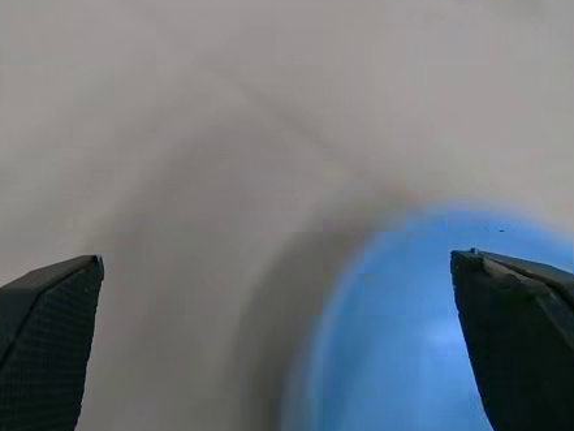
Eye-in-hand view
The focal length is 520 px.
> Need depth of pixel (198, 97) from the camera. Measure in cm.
About 21.4 cm.
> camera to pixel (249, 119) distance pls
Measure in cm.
Pixel (249, 119) sits about 22.1 cm away.
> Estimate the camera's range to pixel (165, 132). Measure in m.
Somewhere near 0.198 m.
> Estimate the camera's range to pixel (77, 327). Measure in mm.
The camera is 85 mm from pixel (77, 327).
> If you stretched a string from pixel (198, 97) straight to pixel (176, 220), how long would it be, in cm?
About 6.1 cm.
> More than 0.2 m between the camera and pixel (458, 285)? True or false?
false
